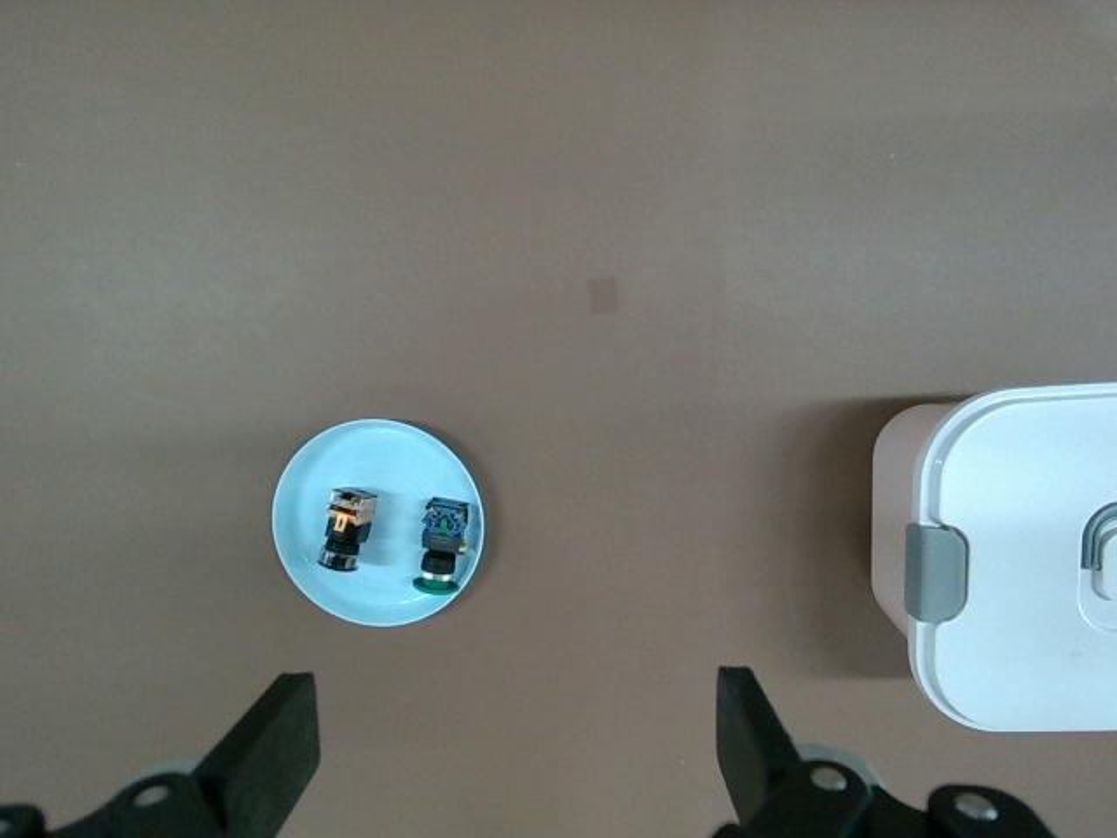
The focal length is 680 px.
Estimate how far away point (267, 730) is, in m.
0.12
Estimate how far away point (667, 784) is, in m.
0.64
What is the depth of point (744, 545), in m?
0.60
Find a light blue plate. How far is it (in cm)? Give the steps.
Pixel: (390, 458)
Edge pixels: (377, 419), (377, 625)
Apparent size = 625 - 419 = 206 px
True size ≈ 18.4 cm
Depth = focal length · true size / apparent size = 680 · 18.4 / 206 = 60.7 cm
